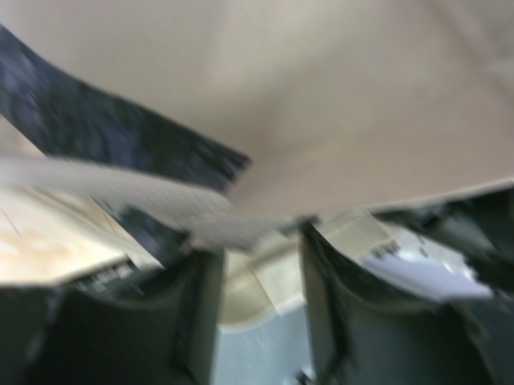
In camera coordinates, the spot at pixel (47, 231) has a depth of 9 in.
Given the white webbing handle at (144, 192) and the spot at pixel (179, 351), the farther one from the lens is the white webbing handle at (144, 192).
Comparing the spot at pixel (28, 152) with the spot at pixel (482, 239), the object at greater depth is the spot at pixel (28, 152).
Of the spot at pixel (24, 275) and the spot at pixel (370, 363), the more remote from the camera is the spot at pixel (24, 275).
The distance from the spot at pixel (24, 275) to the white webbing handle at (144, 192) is 8 in.
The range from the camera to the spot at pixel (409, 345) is 2 in.
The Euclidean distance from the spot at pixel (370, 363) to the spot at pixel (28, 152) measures 9 in.
